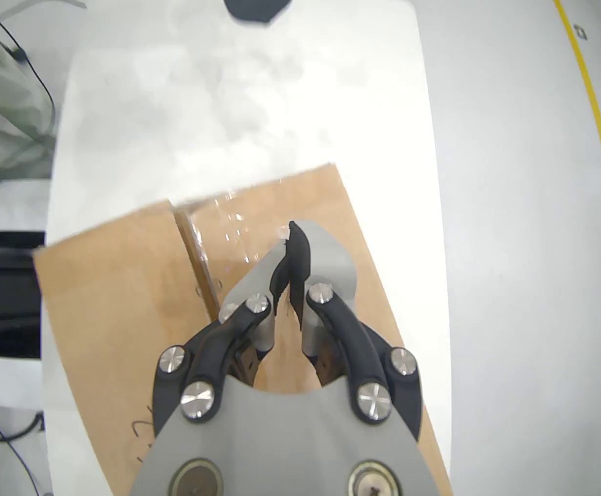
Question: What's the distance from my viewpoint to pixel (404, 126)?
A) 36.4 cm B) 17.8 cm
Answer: A

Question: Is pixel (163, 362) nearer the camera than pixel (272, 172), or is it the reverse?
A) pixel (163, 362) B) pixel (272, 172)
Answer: A

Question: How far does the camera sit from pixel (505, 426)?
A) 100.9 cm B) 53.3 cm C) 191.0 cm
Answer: A

